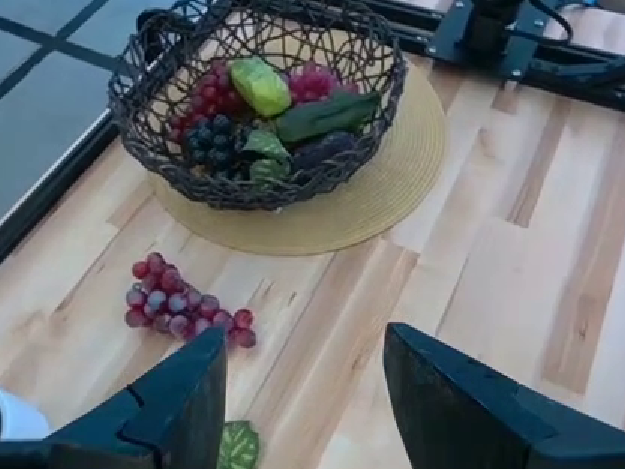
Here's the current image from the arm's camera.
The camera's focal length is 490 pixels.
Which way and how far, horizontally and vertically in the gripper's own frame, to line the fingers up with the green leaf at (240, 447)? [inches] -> left by 1.1 in, down by 9.1 in
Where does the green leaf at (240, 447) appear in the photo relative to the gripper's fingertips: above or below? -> below
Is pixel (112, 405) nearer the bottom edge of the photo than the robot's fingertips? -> yes
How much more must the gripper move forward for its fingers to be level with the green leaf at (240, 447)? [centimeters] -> approx. 23.6 cm
